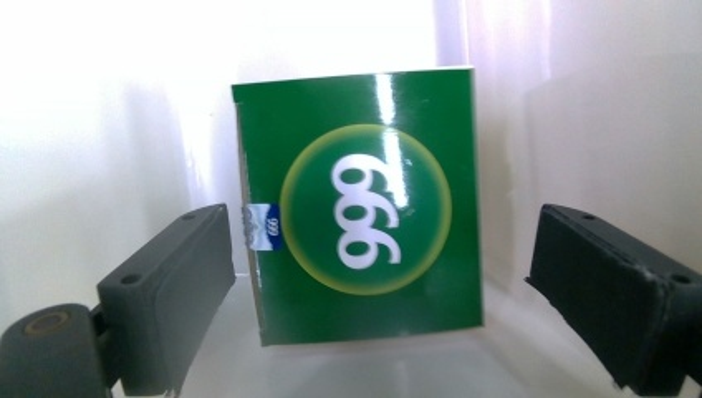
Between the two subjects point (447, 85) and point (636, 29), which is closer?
point (447, 85)

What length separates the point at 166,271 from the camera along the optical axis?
2.64 inches

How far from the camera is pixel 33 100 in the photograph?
0.191m

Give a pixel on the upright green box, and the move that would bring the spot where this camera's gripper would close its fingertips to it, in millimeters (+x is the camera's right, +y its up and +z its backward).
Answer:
(365,206), offset (-4, 4, -1)

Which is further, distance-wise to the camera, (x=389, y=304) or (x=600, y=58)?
(x=600, y=58)

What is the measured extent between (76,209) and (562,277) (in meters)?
0.229

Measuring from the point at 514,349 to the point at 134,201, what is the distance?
0.739 ft

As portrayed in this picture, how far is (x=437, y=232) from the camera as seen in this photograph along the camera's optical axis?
115 millimetres

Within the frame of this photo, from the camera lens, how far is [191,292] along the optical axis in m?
0.075

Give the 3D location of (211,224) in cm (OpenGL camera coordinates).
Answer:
(-3.3, -0.6, -8.5)

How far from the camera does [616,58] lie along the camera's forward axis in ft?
0.598

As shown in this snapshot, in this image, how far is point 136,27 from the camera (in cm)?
18.6

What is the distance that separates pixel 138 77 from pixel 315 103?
0.438ft

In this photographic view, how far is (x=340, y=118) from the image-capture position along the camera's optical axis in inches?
4.34

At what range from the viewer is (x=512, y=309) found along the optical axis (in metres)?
0.198

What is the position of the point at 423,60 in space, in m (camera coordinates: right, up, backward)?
(0.037, 0.071, -0.185)

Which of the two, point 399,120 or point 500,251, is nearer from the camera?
point 399,120

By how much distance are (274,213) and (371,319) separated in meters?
0.047
